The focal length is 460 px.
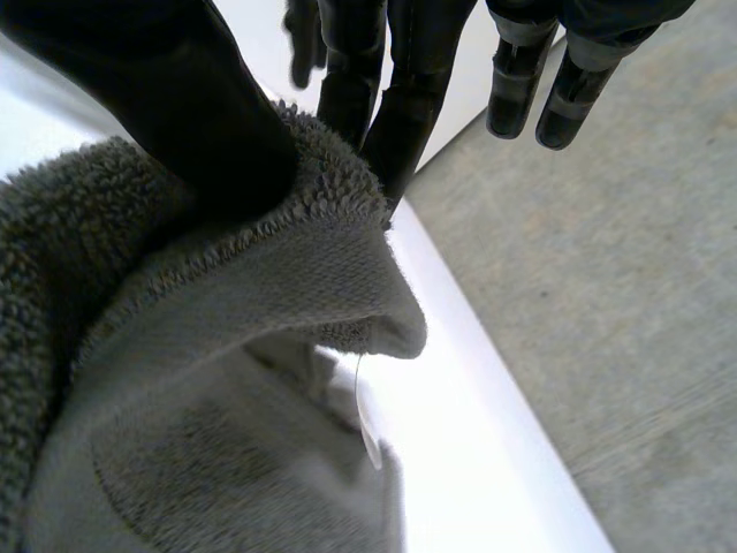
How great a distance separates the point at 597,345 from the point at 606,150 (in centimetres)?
28.8

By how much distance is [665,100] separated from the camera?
24.48 inches

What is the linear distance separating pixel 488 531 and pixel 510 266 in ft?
1.406

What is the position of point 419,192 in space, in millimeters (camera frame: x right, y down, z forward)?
(106, -154, 874)

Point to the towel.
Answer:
(230, 437)

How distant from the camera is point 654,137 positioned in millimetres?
613

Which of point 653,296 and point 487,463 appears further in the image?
point 653,296

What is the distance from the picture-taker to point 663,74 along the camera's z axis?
63.7 centimetres

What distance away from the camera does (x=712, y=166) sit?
55.5cm

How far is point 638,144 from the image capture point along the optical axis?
2.054 ft

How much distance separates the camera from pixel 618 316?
22.25 inches

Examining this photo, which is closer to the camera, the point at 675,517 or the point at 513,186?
the point at 675,517

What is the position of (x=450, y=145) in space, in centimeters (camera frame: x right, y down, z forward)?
(16.4, -24.2, 86.3)

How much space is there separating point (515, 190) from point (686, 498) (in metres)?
0.463

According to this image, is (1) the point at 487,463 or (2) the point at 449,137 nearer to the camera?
(1) the point at 487,463

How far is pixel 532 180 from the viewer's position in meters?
0.719

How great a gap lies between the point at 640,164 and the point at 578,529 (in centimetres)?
46.6

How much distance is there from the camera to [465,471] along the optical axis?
1.209 feet
